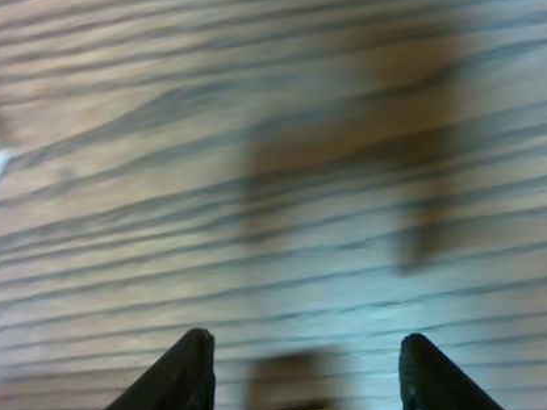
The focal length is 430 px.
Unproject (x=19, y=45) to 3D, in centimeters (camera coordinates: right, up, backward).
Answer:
(-6.4, 4.0, -11.3)

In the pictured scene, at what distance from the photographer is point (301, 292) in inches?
4.63

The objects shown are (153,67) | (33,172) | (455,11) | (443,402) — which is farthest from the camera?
(33,172)

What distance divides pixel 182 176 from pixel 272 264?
3.3cm

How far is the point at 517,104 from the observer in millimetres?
87

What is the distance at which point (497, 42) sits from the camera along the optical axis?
0.08 metres

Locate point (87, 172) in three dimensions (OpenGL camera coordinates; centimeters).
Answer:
(-5.0, 0.9, -12.2)

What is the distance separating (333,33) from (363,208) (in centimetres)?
4.2

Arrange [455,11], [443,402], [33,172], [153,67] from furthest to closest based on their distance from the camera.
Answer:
[33,172] → [153,67] → [455,11] → [443,402]

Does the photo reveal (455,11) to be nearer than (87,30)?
Yes

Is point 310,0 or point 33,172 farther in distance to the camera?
point 33,172

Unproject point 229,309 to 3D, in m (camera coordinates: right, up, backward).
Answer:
(-0.012, -0.030, -0.126)

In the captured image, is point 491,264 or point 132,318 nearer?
point 491,264

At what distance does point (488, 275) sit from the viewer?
0.335 feet

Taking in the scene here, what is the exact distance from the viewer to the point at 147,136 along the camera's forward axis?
0.11 metres

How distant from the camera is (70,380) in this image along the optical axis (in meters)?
0.15

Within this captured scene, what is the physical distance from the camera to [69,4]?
0.348 ft

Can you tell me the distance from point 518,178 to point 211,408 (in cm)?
8.7

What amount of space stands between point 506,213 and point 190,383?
0.257 feet

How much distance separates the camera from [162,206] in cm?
11.9

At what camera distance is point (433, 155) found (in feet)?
0.31

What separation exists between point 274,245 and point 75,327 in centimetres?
7.5

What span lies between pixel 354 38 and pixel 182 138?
0.05 m
